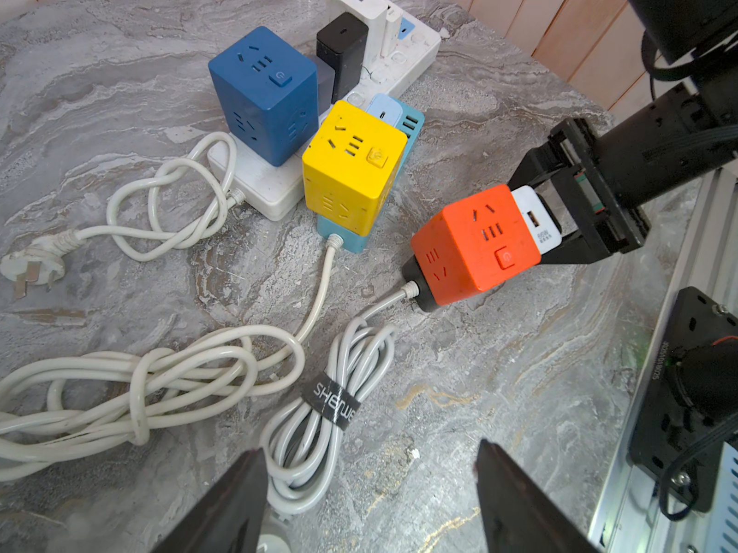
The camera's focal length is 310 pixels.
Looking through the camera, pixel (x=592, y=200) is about 22.7 centimetres away.
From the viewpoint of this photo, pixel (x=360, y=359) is 23.7 centimetres away.
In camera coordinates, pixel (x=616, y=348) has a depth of 30.1 centimetres.
